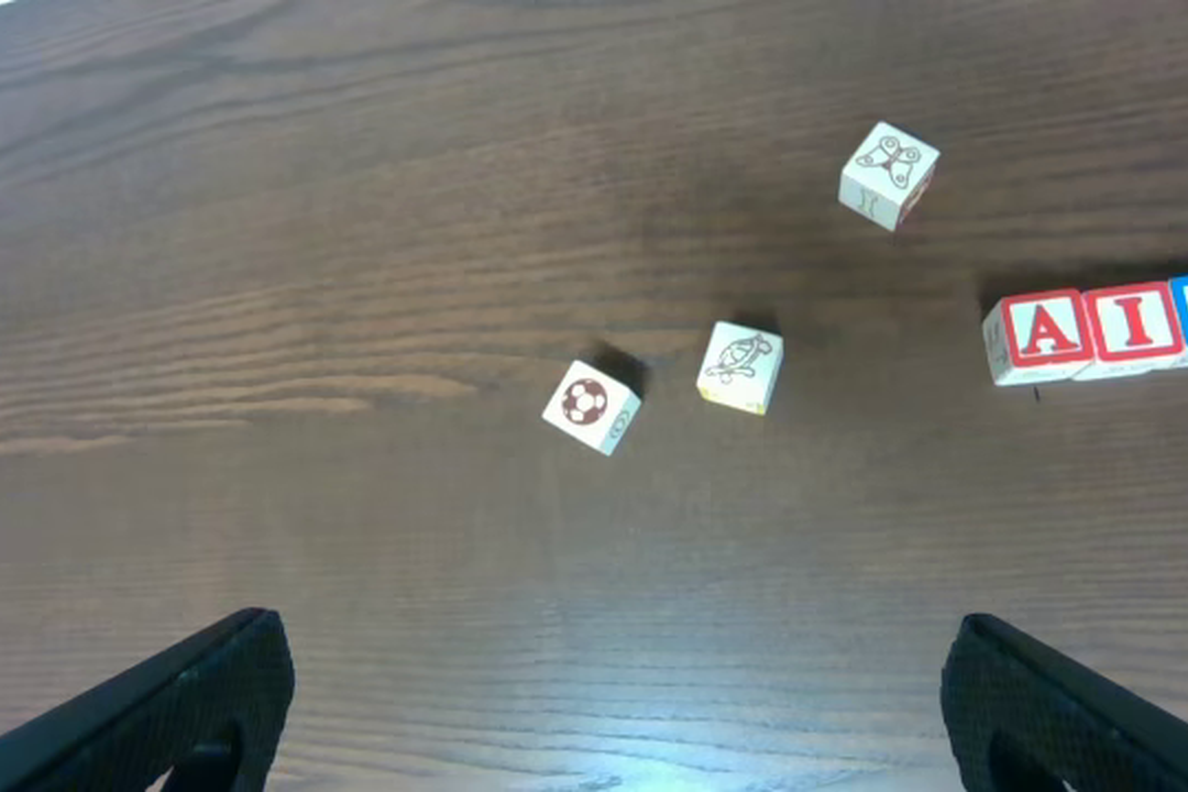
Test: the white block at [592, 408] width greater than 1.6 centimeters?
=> Yes.
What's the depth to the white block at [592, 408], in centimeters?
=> 31.6 centimeters.
